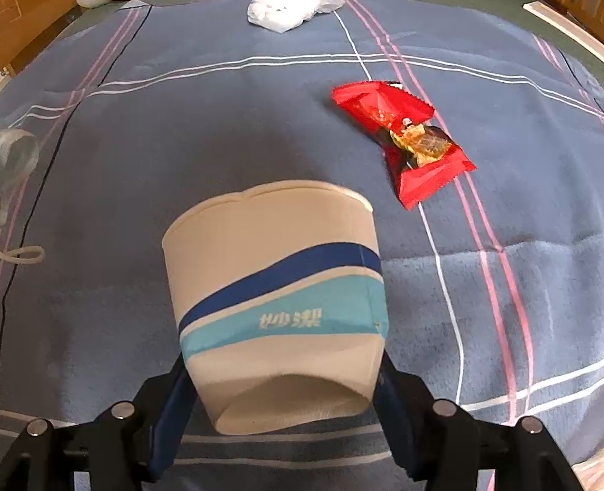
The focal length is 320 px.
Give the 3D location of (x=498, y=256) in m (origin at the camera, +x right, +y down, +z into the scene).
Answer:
(0.118, 0.005, 0.165)

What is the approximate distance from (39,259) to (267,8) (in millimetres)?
333

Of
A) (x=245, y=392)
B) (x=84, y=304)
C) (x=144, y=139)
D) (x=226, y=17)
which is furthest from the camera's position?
(x=226, y=17)

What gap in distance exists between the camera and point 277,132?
21.5 centimetres

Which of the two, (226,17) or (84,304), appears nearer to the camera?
(84,304)

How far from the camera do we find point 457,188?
191 mm

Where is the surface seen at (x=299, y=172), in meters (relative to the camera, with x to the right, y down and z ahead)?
(-0.002, -0.046, 0.196)

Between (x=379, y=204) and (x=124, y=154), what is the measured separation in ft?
0.617

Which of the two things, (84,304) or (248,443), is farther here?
(84,304)

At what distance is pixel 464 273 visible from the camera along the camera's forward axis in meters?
0.160

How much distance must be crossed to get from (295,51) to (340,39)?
62 mm

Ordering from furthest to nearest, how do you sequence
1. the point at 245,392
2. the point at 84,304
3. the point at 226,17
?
the point at 226,17
the point at 84,304
the point at 245,392

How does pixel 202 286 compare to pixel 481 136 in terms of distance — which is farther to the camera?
pixel 481 136

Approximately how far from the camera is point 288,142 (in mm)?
210

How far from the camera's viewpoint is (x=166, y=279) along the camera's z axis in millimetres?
158

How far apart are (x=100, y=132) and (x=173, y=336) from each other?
0.670 ft

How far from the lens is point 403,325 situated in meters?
0.145

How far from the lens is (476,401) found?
12.4 centimetres

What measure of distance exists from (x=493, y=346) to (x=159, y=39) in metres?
0.472

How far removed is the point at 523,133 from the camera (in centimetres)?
22.6

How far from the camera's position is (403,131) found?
0.178m

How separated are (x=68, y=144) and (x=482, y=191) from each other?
0.340 meters

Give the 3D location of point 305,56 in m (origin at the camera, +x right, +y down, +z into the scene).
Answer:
(0.006, -0.188, 0.276)
